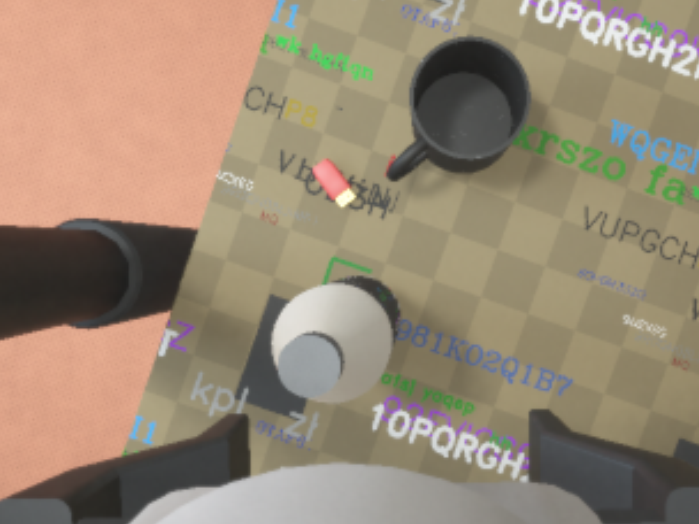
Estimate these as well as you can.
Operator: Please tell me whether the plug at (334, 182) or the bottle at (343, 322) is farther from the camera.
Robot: the plug
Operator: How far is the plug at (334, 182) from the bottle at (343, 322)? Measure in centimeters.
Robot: 19.6cm
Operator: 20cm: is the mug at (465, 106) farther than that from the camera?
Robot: yes
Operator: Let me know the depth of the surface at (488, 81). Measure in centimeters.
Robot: 47.0cm
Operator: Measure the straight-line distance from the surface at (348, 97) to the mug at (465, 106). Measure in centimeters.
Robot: 9.7cm
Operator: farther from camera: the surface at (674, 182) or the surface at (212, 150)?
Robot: the surface at (212, 150)
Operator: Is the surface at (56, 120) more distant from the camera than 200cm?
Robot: no
